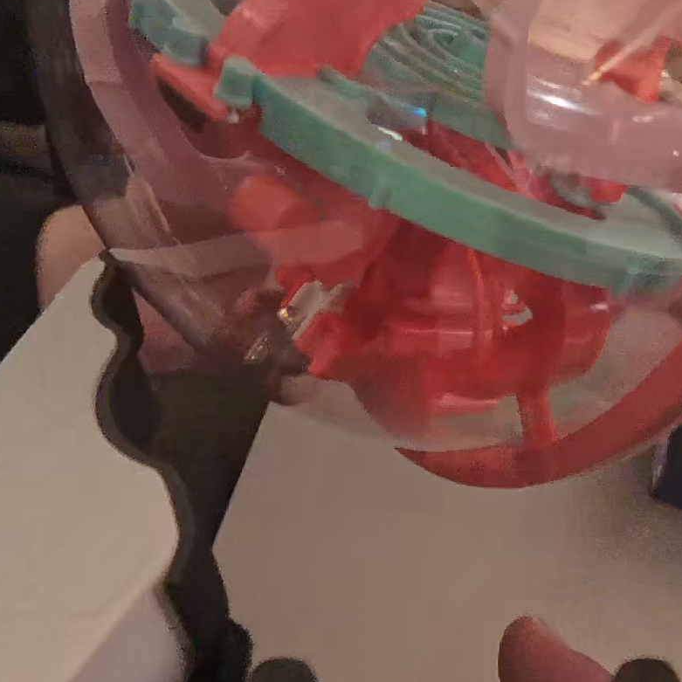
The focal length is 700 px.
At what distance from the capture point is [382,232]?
0.097 metres

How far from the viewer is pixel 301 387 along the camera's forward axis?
11.7cm

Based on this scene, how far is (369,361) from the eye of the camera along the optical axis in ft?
0.353

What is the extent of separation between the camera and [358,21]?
8.9 centimetres

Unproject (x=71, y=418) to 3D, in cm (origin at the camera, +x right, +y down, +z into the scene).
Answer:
(-3.1, 0.9, 9.4)

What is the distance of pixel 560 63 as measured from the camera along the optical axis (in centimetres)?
7.9

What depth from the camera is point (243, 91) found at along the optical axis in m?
0.093

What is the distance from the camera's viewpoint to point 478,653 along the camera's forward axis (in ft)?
1.414

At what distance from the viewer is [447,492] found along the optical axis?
1.644 ft

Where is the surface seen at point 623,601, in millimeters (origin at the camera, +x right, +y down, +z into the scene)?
(197, 177, 463)

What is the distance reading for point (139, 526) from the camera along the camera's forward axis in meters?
0.079

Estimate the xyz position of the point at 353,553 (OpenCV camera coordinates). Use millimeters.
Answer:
(14, 134, 465)
